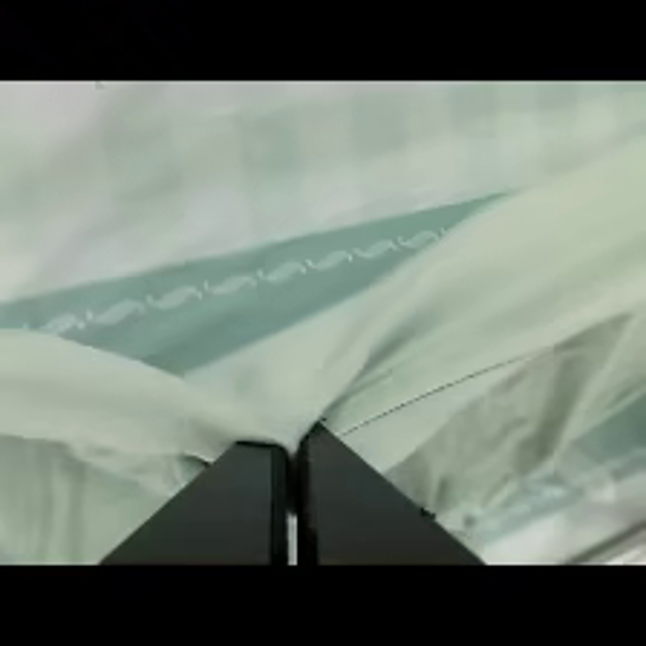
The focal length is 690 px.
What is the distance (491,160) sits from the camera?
0.483 meters

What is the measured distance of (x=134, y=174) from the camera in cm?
38.1

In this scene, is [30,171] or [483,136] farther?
[483,136]

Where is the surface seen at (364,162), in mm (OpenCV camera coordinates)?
(40, -109, 441)

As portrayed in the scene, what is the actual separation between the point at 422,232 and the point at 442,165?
47mm

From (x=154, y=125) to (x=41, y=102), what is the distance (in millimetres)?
59

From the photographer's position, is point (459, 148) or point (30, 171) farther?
point (459, 148)

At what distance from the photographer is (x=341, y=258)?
0.443 meters

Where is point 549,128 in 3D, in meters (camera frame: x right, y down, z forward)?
(0.179, -0.149, 0.500)

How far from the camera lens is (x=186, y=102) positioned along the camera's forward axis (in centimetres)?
38.9

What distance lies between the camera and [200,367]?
1.351 feet

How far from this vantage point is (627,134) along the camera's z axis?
1.732ft

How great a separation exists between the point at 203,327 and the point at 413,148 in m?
0.183

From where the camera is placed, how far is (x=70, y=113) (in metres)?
0.364

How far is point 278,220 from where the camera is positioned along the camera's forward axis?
42.1cm

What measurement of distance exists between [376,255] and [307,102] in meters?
0.106

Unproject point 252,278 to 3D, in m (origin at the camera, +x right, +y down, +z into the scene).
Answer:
(-0.030, -0.034, 0.418)

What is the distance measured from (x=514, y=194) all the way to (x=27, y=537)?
38.4cm

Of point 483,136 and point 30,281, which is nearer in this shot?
point 30,281

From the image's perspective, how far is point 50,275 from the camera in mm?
367

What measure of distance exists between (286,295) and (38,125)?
169mm
